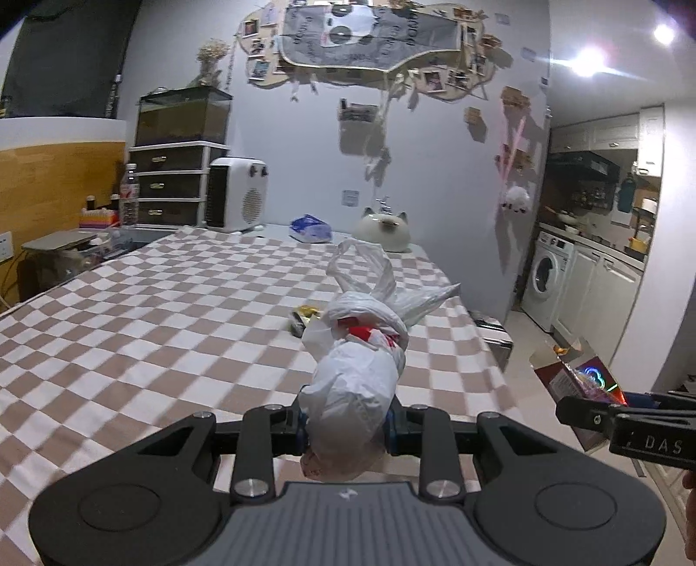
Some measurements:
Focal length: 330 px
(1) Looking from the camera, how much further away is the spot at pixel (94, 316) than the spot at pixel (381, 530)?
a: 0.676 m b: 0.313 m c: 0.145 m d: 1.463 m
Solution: b: 0.313 m
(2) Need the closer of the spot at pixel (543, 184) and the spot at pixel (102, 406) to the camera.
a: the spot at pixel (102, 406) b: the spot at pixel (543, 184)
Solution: a: the spot at pixel (102, 406)
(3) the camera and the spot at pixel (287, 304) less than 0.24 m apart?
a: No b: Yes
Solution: a: No
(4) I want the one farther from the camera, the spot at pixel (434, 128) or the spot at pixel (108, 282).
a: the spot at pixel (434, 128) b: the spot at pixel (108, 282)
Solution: a: the spot at pixel (434, 128)
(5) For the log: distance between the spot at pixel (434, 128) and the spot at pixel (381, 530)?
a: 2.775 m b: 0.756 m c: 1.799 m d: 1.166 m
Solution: d: 1.166 m
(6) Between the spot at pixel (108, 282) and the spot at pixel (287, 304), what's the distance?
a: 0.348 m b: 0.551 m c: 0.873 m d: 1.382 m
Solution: a: 0.348 m
